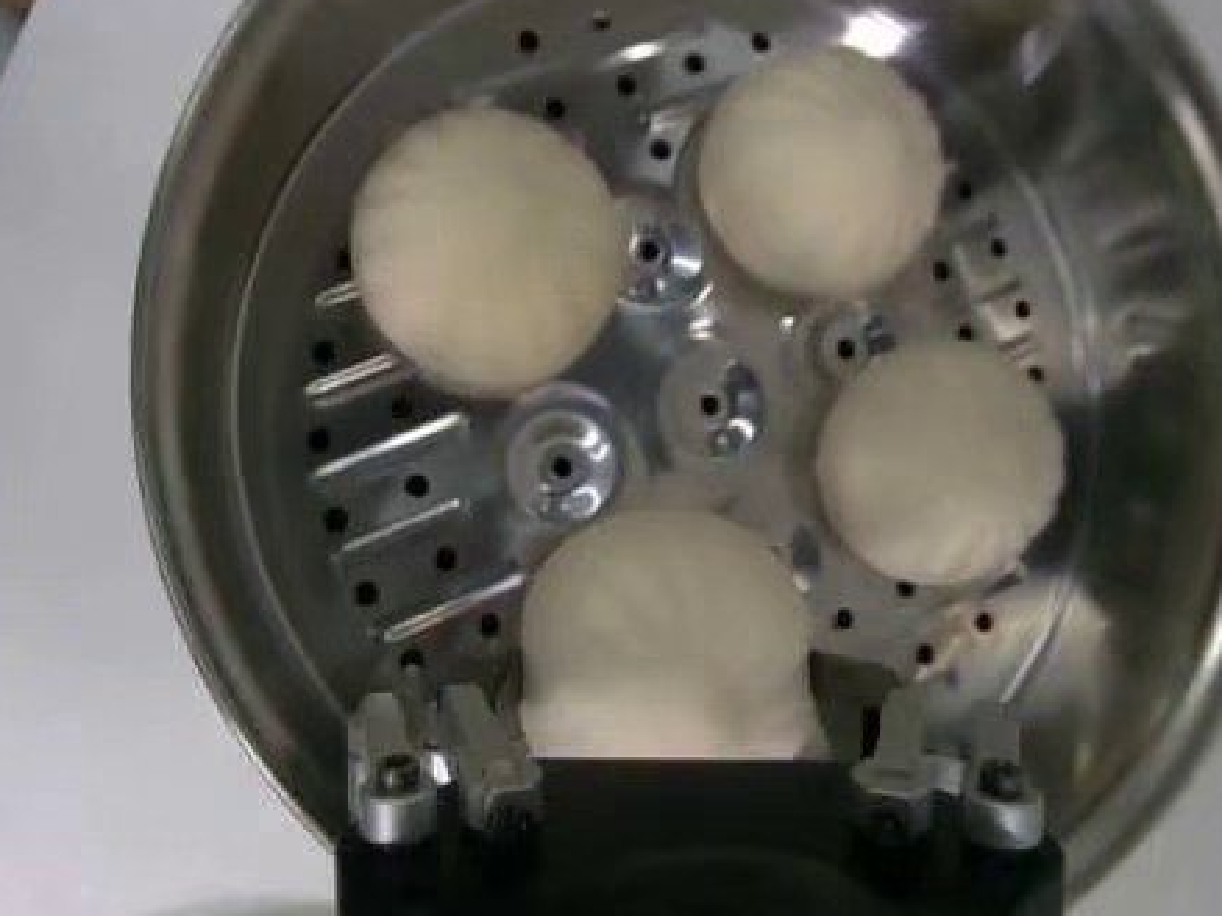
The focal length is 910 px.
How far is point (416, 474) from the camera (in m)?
0.266
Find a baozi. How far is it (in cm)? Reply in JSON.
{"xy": [496, 251], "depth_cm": 22.9}
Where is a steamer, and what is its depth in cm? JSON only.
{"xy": [1145, 363], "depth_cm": 28.1}
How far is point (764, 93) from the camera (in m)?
0.259
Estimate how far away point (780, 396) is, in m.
0.291
